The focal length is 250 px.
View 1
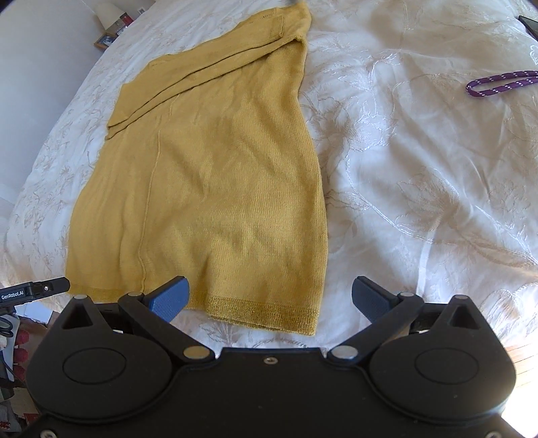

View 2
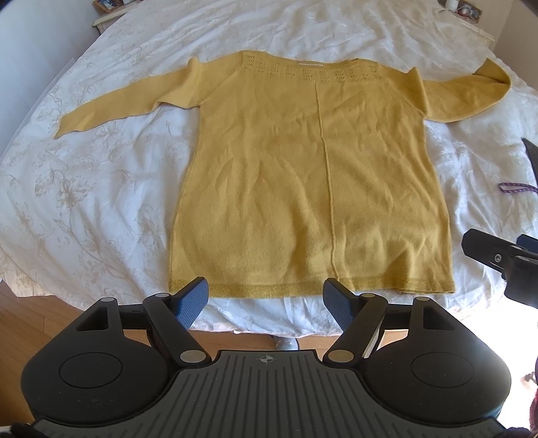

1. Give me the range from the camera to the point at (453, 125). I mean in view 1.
14.4 cm
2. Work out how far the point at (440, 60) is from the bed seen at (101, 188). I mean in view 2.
83.9 cm
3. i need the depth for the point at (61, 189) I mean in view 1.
40.5 cm
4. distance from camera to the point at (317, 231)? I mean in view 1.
17.7 cm
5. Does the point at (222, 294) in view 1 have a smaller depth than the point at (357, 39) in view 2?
yes
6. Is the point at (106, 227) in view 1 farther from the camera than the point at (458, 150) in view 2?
no
